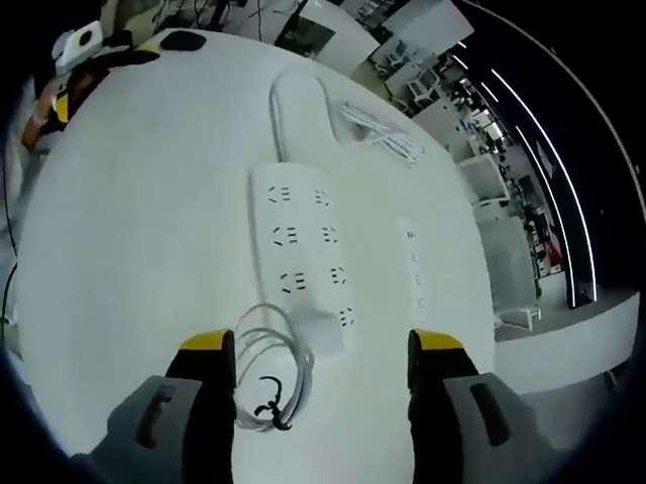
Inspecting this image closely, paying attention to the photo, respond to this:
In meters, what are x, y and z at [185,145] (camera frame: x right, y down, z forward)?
(-0.160, -0.111, 0.195)

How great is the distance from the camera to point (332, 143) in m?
0.335

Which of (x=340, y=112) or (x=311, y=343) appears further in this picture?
(x=340, y=112)

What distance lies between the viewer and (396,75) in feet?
8.442

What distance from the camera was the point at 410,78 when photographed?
2.369 metres

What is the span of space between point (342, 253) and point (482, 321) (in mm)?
600

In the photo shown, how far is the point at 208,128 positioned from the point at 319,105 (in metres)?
0.229

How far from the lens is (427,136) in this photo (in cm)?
65.5

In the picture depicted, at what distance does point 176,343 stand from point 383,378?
0.883 feet

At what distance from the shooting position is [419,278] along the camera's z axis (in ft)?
1.160

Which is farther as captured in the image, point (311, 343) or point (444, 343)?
point (311, 343)

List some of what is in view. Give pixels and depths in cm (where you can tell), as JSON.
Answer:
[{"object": "white power strip", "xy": [299, 242], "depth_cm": 20.8}, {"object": "small white charger", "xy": [322, 331], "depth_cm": 19.6}, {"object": "white desk", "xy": [131, 242]}]

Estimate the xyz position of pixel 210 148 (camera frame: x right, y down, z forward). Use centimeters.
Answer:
(-13.3, -10.9, 21.4)

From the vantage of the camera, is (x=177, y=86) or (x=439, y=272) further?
(x=439, y=272)

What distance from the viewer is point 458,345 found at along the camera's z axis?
7.4cm

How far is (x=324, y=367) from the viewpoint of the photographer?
0.214 metres

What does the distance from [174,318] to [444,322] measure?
45.9cm

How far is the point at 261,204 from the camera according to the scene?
209 mm
